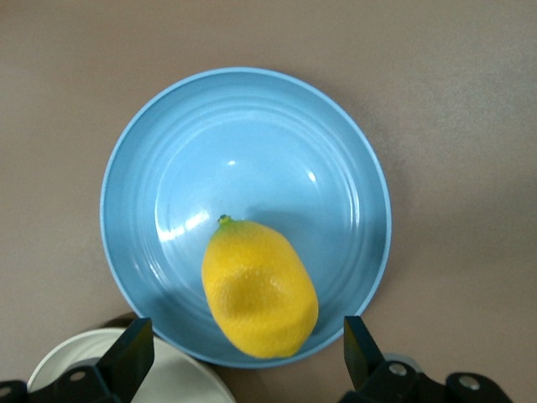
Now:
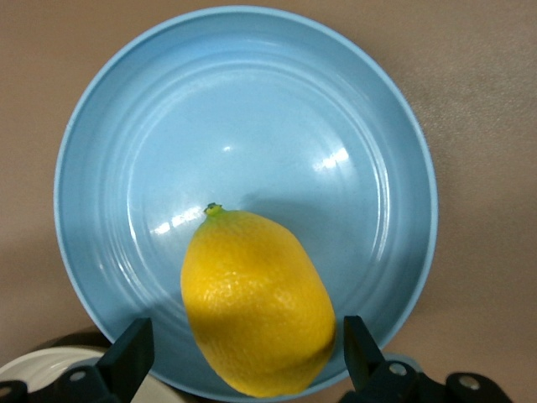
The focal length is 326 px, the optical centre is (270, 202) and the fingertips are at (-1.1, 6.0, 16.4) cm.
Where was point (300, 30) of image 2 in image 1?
[287, 85]
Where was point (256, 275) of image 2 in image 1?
[258, 267]
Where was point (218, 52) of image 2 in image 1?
[226, 98]
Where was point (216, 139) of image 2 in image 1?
[225, 164]
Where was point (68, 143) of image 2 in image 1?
[111, 169]
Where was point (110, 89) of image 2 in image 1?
[143, 127]
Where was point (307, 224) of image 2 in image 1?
[296, 229]
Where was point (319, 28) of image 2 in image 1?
[301, 85]
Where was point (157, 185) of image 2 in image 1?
[178, 200]
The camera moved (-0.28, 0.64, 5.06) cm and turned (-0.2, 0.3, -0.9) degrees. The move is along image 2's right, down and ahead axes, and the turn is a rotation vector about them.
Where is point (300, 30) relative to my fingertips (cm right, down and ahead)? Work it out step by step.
In image 1: (287, 85)
Lens distortion: small
Corrected for the turn = (287, 85) rotated by (0.2, -0.3, 0.9) degrees = (287, 84)
Shift in y = 84 - 30 = 54 px
Pixels from centre = 84 - 202 = -118 px
Depth = (focal length * move down - pixels from centre * move ahead) / shift = (326 * 0.64 - (-118) * 5.06) / 54 = (208.64 - (-597.08)) / 54 = 805.72 / 54 = 14.9 cm
Right of the camera = (x - centre x) * depth / focal length = (300 - 270) * 14.9 / 326 = 1.4 cm
Down from the camera = (y - centre y) * depth / focal length = (30 - 202) * 14.9 / 326 = -7.9 cm
Offset = (right, down, depth) - fingertips = (1.4, -7.9, 14.9) - (-1.1, 6.0, 16.4) = (2.5, -13.9, -1.5) cm
Between the fingers? no
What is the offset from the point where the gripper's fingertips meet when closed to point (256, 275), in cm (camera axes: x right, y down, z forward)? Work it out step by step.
In image 1: (258, 267)
Lens distortion: small
Corrected for the turn = (258, 267) rotated by (0.2, -0.3, 0.9) degrees = (255, 266)
Shift in y = 266 - 275 = -9 px, too small to triangulate
Depth by eye: about 12.5 cm
Right of the camera = (x - centre x) * depth / focal length = (256 - 270) * 12.5 / 326 = -0.5 cm
Down from the camera = (y - centre y) * depth / focal length = (275 - 202) * 12.5 / 326 = 2.8 cm
Offset = (right, down, depth) - fingertips = (-0.5, 2.8, 12.5) - (-1.1, 6.0, 16.4) = (0.6, -3.2, -3.9) cm
Between the fingers? no
